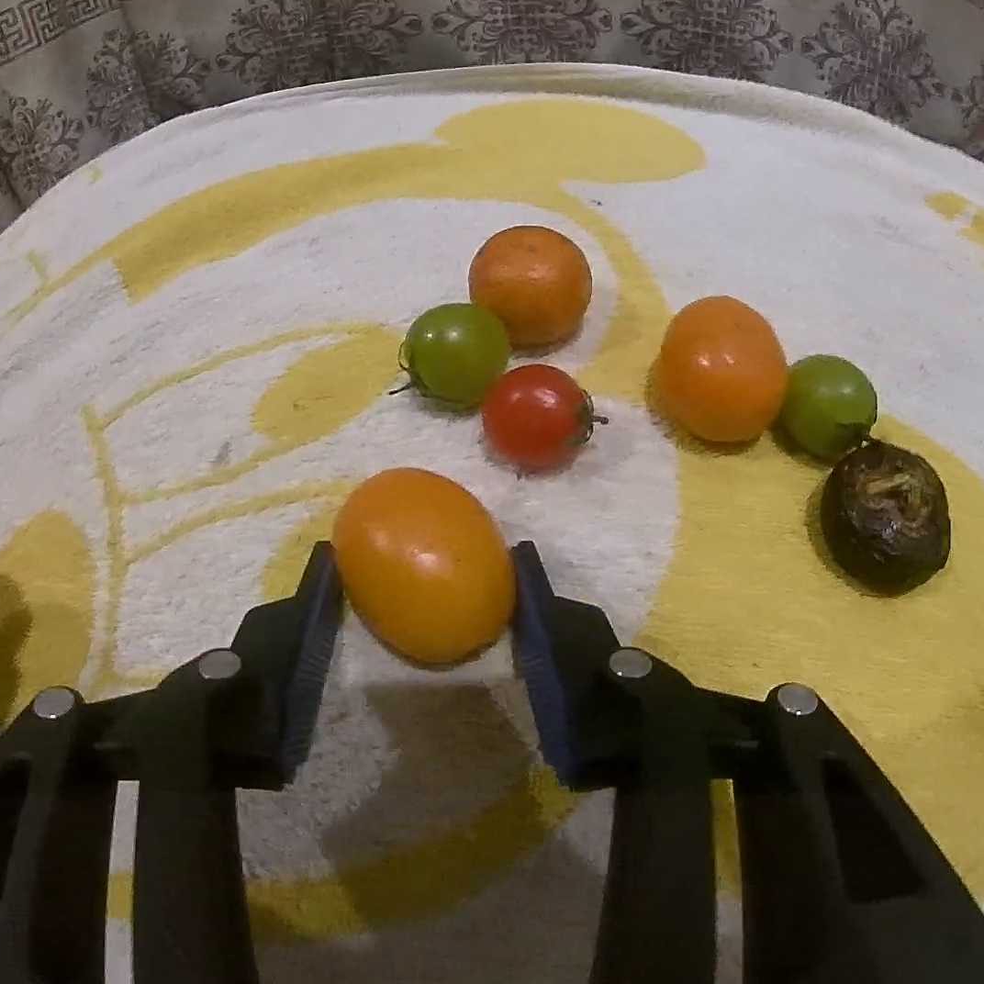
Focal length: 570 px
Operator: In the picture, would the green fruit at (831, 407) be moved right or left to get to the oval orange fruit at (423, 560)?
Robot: left
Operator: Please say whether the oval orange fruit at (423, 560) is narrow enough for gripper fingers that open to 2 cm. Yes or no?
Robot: No
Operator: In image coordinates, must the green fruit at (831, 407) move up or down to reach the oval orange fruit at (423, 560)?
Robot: down
